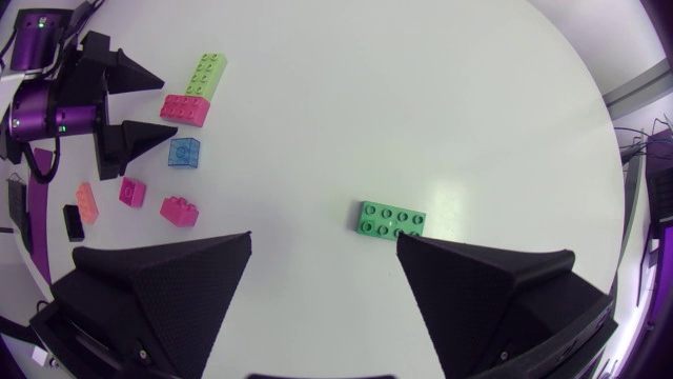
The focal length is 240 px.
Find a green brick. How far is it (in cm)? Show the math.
Pixel: (386, 220)
Endpoints: (388, 238), (394, 207)
Size in the image = sqrt((394 - 388)**2 + (238 - 207)**2) = 32 px
Actual size ~ 2.9 cm
Depth = focal length * actual size / size in the image = 240 * 2.9 / 32 = 21.8 cm
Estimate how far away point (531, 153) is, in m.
0.239
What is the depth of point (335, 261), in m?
0.229
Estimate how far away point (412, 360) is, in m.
0.208
